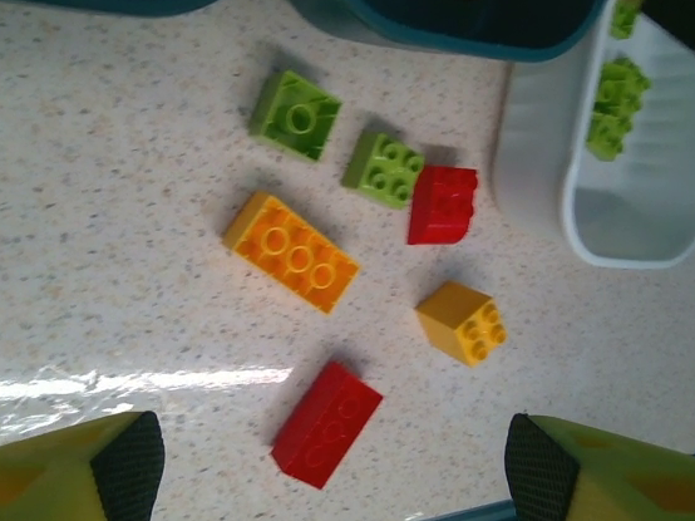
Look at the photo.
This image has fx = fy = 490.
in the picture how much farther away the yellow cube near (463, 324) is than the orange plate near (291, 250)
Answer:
I'd say 4.7 cm.
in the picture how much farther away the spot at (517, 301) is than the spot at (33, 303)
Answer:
I'd say 15.4 cm.
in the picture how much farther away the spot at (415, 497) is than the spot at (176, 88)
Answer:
I'd say 13.7 cm.
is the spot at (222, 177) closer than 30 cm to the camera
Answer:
yep
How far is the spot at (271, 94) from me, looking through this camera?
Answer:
The camera is 21.6 cm from the spot at (271, 94).
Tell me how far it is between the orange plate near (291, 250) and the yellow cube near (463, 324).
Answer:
approx 11.1 cm
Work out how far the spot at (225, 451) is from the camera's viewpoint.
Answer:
That's 26.4 cm.
